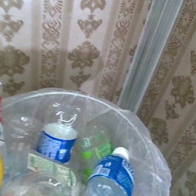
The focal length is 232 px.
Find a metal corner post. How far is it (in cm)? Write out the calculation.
Pixel: (163, 46)
Endpoints: (149, 10), (174, 21)
Size in the image = sqrt((174 - 149)^2 + (21 - 10)^2) = 27 px
True size: about 5.4 cm
Depth = focal length * true size / size in the image = 232 * 5.4 / 27 = 46.4 cm
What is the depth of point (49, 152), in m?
0.35
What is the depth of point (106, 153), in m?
0.38
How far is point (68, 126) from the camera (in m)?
0.37
